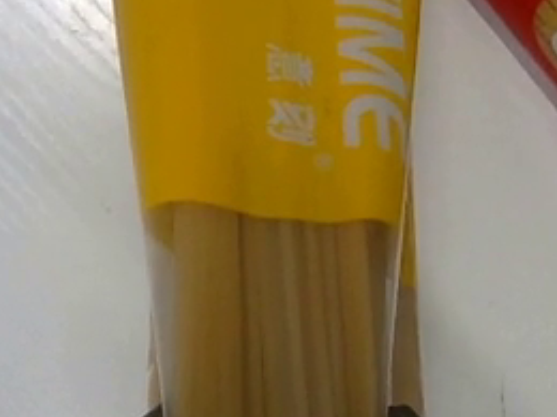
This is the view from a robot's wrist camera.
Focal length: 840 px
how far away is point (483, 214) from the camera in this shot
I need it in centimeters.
Roughly 26.0 centimeters.

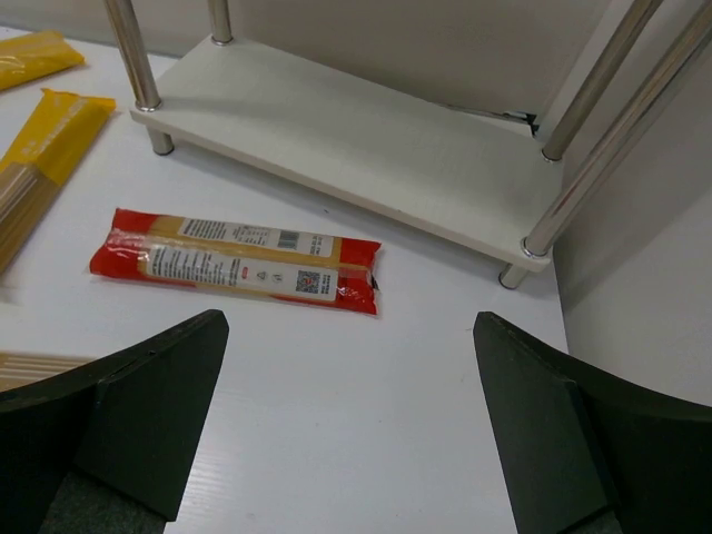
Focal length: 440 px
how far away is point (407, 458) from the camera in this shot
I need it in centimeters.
Roughly 39.2 centimeters.

